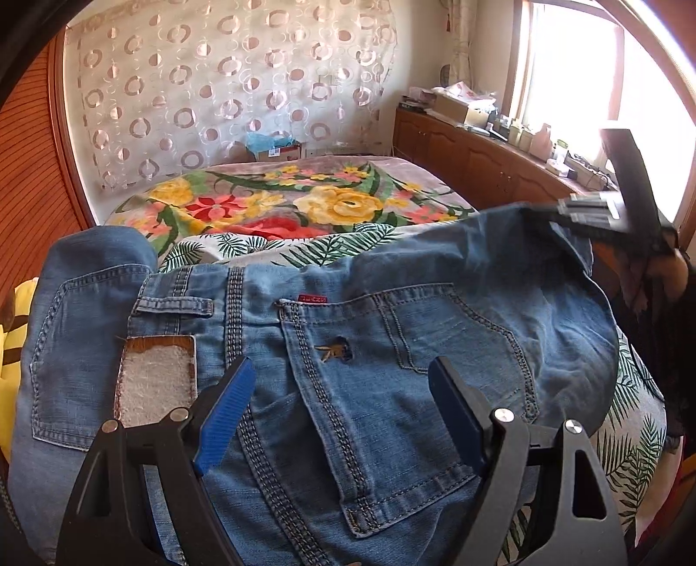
Input: I want to know how far the floral blanket located at [304, 200] is from the spot at pixel [268, 146]. Report lengths in metres. Digits only.
Output: 0.97
Input: I want to know how far the spot at pixel [203, 113] is from the wooden cabinet located at [479, 169]. Report lengths in metres. Digits only.
Output: 1.79
Input: I want to know how far the spot at pixel [504, 401] is from the spot at pixel [470, 230]. Report lengths in metres. Digits only.
Output: 0.16
Input: I want to know how far the spot at pixel [229, 414] is from the spot at pixel [377, 63]. Report lengths in metres. Digits only.
Output: 2.23
Input: checking depth order, the floral blanket located at [304, 200] or the spot at pixel [377, 63] nearer the camera?
Output: floral blanket located at [304, 200]
Input: Depth order question: does the wooden cabinet located at [479, 169] come after the spot at pixel [470, 230] going away from the camera?
Output: yes
Input: Would you say the spot at pixel [504, 401] is behind the spot at pixel [203, 113], depth-wise, from the camera's view?
Output: no
Input: Which is the far one, the spot at pixel [476, 169] or the spot at pixel [268, 146]?
Output: spot at pixel [268, 146]
